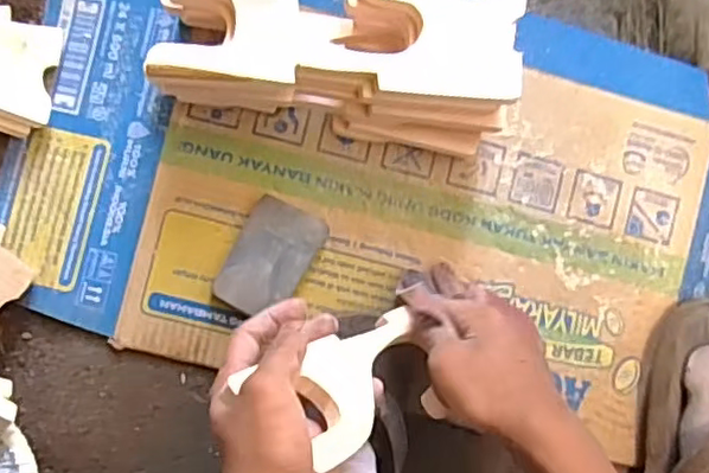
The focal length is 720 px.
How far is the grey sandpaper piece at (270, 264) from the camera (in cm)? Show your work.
Edge pixels: (298, 207), (241, 316)
Actual size: about 8.7 cm
Size in the image = sqrt((298 - 241)^2 + (316 - 207)^2) = 123 px
Distance from the camera = focal length * actual size / size in the image = 720 * 8.7 / 123 = 50.9 cm
